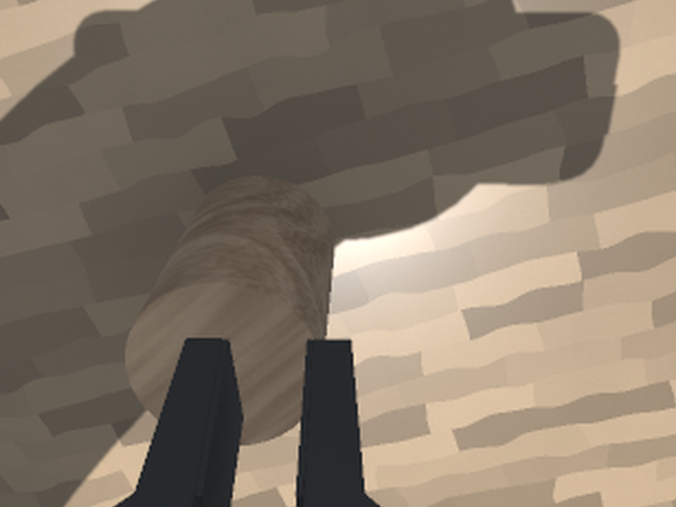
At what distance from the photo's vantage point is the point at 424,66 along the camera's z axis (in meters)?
0.161

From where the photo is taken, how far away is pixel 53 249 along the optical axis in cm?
18.4

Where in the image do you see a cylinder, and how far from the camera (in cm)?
(242, 297), 12.7 cm

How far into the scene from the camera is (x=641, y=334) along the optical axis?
0.188 m

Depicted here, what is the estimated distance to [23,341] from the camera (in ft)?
0.645

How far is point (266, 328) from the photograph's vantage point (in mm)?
129
